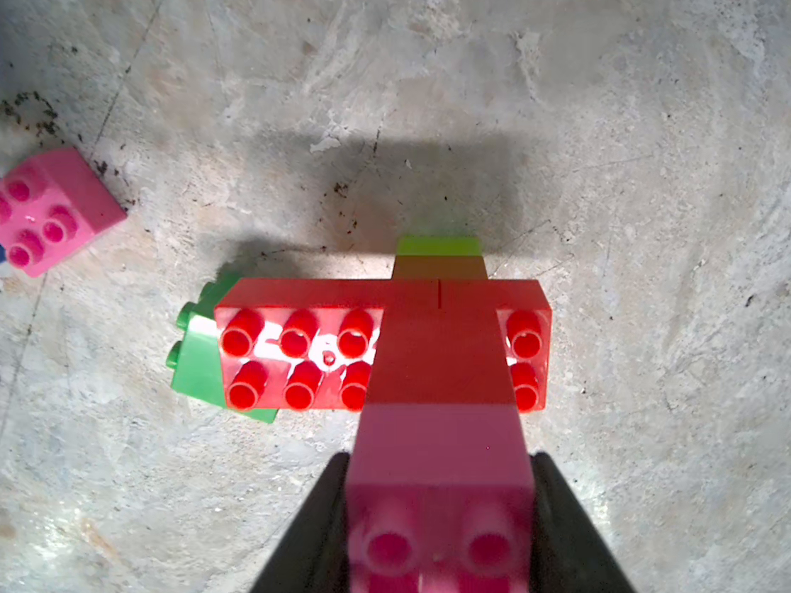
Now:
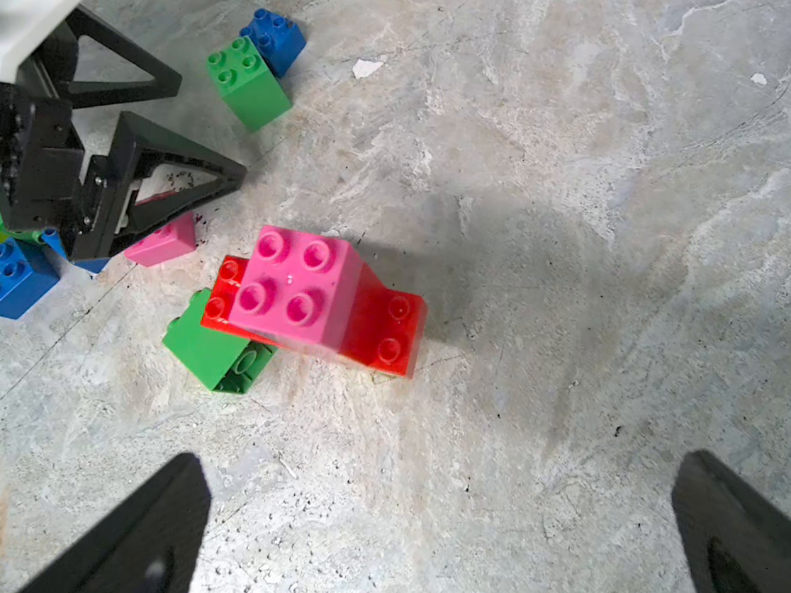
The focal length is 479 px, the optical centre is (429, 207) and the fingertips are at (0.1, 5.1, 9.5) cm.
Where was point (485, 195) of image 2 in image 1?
[559, 22]
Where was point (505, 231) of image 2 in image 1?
[598, 79]
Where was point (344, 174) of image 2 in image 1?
[310, 35]
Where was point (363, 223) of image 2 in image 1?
[372, 116]
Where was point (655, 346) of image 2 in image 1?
out of view
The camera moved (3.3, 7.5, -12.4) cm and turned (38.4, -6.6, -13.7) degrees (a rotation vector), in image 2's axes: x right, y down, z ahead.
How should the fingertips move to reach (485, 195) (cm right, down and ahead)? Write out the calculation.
In image 1: (559, 22)
Lens distortion: small
Corrected for the turn = (559, 22) rotated by (-38.4, 6.6, 13.7) degrees = (623, 398)
Parallax in y = 398 - 195 = 203 px
Pixels from centre = 398 - 207 = 191 px
Depth = (focal length * move down - pixels from centre * move ahead) / parallax = (479 * 7.5 - 191 * (-12.4)) / 203 = (3592.5 - (-2368.4)) / 203 = 5960.9 / 203 = 29.4 cm
Right of the camera: about 3.5 cm
Down from the camera: about -0.6 cm
From the fingertips = (right, down, depth) - fingertips = (3.5, -0.6, 29.4) - (0.1, 5.1, 9.5) = (3.4, -5.7, 19.9) cm
Between the fingers? no
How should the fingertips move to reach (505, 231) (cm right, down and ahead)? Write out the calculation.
In image 1: (598, 79)
Lens distortion: small
Corrected for the turn = (598, 79) rotated by (-38.4, 6.6, 13.7) degrees = (669, 475)
Parallax in y = 475 - 231 = 244 px
Pixels from centre = 475 - 207 = 268 px
Depth = (focal length * move down - pixels from centre * move ahead) / parallax = (479 * 7.5 - 268 * (-12.4)) / 244 = (3592.5 - (-3323.2)) / 244 = 6915.7 / 244 = 28.3 cm
Right of the camera = (x - centre x) * depth / focal length = (505 - 429) * 28.3 / 479 = 4.5 cm
Down from the camera = (y - centre y) * depth / focal length = (231 - 207) * 28.3 / 479 = 1.4 cm
From the fingertips = (right, down, depth) - fingertips = (4.5, 1.4, 28.3) - (0.1, 5.1, 9.5) = (4.4, -3.7, 18.8) cm
Between the fingers? no
